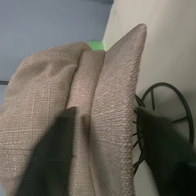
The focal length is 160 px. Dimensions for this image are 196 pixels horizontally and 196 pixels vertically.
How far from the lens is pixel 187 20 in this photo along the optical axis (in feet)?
0.651

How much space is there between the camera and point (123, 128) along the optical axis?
0.072 meters

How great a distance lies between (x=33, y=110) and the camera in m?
0.117

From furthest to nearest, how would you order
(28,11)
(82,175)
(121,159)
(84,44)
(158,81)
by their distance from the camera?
1. (28,11)
2. (158,81)
3. (84,44)
4. (82,175)
5. (121,159)

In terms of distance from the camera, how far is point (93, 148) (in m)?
0.102

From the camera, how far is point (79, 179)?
0.104 metres

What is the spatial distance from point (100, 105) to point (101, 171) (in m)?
0.039

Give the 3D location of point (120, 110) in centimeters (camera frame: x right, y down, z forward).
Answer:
(1.0, 0.6, 7.7)

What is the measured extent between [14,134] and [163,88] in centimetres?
20.5

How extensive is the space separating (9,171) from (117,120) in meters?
0.080

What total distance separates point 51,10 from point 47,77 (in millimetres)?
890

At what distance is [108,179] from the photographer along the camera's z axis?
3.23 inches

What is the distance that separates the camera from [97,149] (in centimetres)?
9.6

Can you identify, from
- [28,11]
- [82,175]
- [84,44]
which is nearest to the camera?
[82,175]

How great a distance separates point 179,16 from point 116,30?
0.311 metres

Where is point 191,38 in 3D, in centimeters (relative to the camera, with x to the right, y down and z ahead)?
(11.0, -7.0, 19.1)

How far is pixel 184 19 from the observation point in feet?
0.670

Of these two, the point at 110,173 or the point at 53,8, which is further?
the point at 53,8

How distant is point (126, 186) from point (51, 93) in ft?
0.277

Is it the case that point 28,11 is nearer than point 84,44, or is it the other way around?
point 84,44

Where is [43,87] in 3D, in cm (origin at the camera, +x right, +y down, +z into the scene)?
(-4.4, -0.8, 12.7)

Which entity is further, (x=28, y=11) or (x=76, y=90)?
(x=28, y=11)

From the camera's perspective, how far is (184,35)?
20.3 cm
